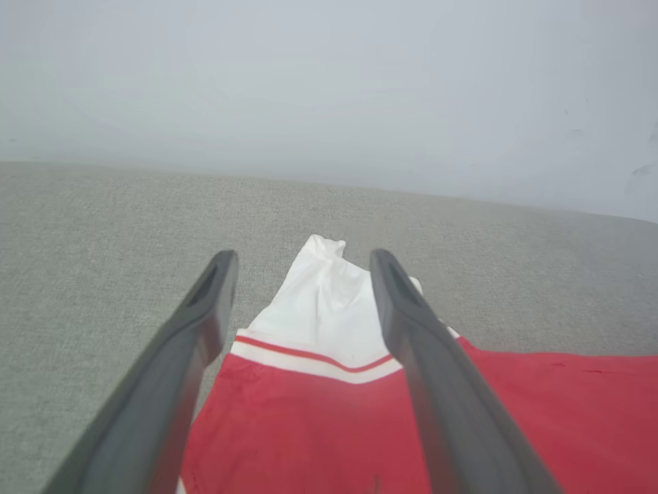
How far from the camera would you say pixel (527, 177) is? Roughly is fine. 25 in
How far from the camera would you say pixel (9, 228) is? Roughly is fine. 11 in
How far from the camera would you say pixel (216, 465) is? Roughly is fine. 7 in
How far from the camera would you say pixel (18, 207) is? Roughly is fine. 12 in
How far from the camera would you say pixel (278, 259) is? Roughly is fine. 12 in
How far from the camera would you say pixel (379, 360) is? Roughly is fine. 9 in
